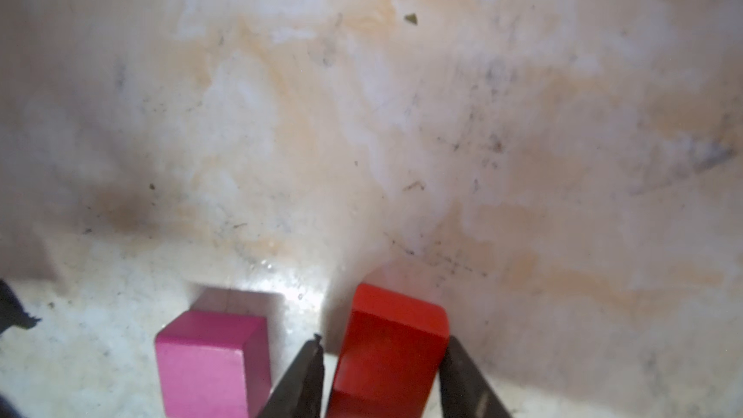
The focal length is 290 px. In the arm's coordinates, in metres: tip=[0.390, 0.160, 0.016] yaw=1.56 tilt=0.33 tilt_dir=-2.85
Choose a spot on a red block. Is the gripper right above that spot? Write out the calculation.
Red block: at (390, 392)
Spot straight below the gripper: (377, 364)
Gap right in the picture ≈ 0.005 m
Gap up in the picture ≈ -0.003 m
Picture right, in the arm's axes = (cos(yaw), sin(yaw)) = (cos(1.56), sin(1.56)) = (0.011, 1.000)
Picture up, in the arm's axes = (-sin(yaw), cos(yaw)) = (-1.000, 0.011)
Move = gap right * picture right + gap up * picture up = 0.005 * (0.011, 1.000) + (-0.003) * (-1.000, 0.011) = (0.003, 0.005) m
New position = tip + move = (0.390, 0.160) + (0.003, 0.005) = (0.393, 0.165) m
Length of the move = sqrt(0.003^2 + 0.005^2) = 0.006 m
Lined up (within 0.02 m)? 0.006 < 0.02, so yes
